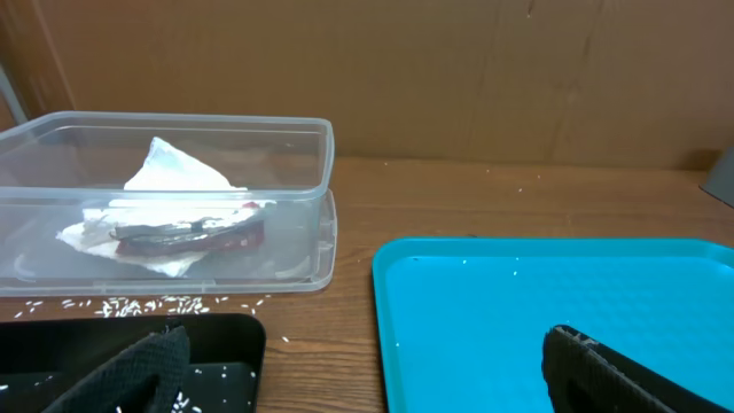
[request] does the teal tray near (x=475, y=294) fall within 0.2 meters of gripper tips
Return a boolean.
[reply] false
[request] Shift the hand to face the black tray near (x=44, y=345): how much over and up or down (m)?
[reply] left by 0.220 meters, down by 0.122 meters
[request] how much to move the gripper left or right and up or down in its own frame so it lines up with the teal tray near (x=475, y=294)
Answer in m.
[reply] right by 0.100 meters, down by 0.155 meters
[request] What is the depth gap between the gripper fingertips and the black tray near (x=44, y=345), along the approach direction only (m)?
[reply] 0.112 meters
